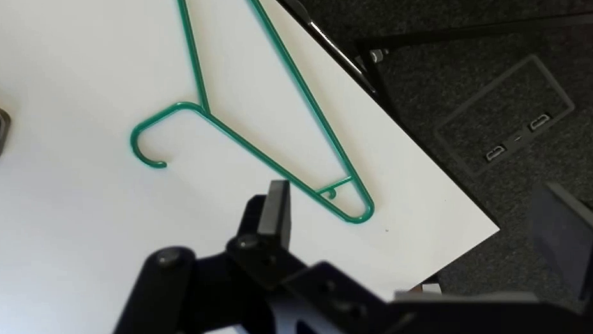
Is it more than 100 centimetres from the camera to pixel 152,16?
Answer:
no
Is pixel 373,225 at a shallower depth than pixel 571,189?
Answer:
yes
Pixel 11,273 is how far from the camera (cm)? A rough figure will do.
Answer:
about 68 centimetres
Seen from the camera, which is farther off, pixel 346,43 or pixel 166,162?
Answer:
pixel 346,43
